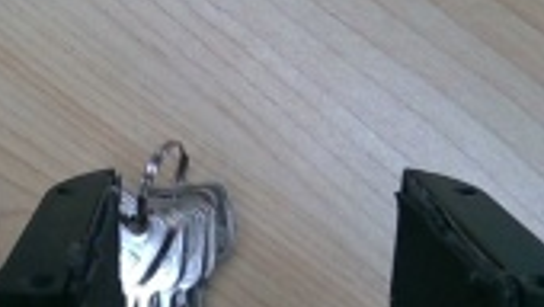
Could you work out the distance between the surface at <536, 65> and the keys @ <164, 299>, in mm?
107 millimeters.
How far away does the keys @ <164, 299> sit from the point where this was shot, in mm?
164 millimeters.
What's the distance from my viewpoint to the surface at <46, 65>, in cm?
17.5 centimeters.
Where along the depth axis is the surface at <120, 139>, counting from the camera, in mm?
172 millimeters.
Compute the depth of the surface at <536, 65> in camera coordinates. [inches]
7.0 inches.
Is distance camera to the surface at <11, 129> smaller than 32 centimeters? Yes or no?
Yes.
